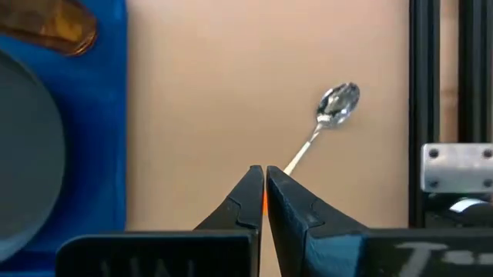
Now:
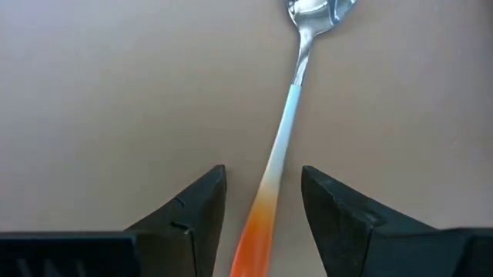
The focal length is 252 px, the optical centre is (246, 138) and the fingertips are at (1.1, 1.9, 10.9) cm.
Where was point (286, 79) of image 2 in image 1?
[306, 138]
